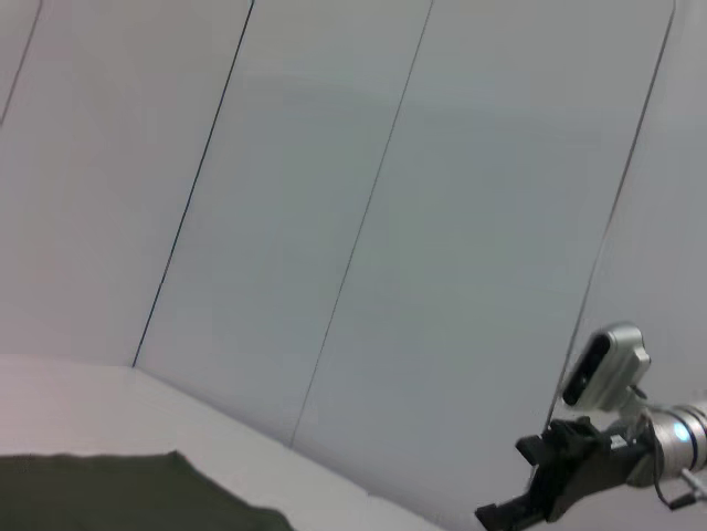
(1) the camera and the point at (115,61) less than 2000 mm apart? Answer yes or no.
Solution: Yes
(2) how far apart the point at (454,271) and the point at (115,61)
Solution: Approximately 629 mm
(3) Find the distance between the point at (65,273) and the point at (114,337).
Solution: Approximately 161 mm
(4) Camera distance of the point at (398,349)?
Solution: Approximately 1026 mm
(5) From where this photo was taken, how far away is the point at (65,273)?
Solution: Approximately 1108 mm
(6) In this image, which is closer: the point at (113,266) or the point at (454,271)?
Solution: The point at (454,271)
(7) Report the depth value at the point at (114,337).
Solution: Approximately 1211 mm
